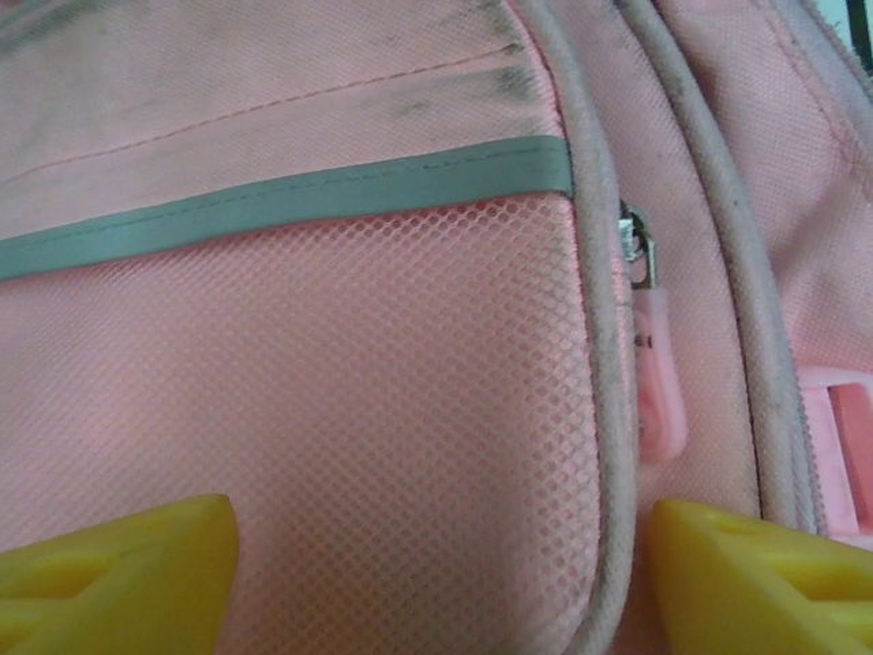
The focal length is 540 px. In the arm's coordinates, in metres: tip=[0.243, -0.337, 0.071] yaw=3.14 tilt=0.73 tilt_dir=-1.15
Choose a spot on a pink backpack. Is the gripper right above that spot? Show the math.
Pink backpack: pixel (322, 249)
Where the gripper would land: (442, 527)
Error right in the picture ~ -0.022 m
Error up in the picture ~ 0.052 m
Picture right, in the arm's axes = (cos(yaw), sin(yaw)) = (cos(3.14), sin(3.14)) = (-1.000, 0.002)
Picture up, in the arm's axes = (-sin(yaw), cos(yaw)) = (-0.002, -1.000)
Move = error right * picture right + error up * picture up = -0.022 * (-1.000, 0.002) + 0.052 * (-0.002, -1.000) = (0.022, -0.052) m
Goal = tip + move = (0.243, -0.337) + (0.022, -0.052) = (0.265, -0.389) m
Distance to move = sqrt(0.022**2 + (-0.052)**2) = 0.056 m
Lined up (within 0.02 m)? 0.056 >= 0.02, so no
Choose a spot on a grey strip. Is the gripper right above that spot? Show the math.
Grey strip: pixel (528, 164)
Where the gripper would land: (442, 527)
Error right in the picture ~ 0.019 m
Error up in the picture ~ 0.060 m
Picture right, in the arm's axes = (cos(yaw), sin(yaw)) = (cos(3.14), sin(3.14)) = (-1.000, 0.002)
Picture up, in the arm's axes = (-sin(yaw), cos(yaw)) = (-0.002, -1.000)
Move = error right * picture right + error up * picture up = 0.019 * (-1.000, 0.002) + 0.060 * (-0.002, -1.000) = (-0.019, -0.060) m
Goal = tip + move = (0.243, -0.337) + (-0.019, -0.060) = (0.224, -0.397) m
Distance to move = sqrt((-0.019)**2 + (-0.060)**2) = 0.063 m
Lined up (within 0.02 m)? 0.063 >= 0.02, so no
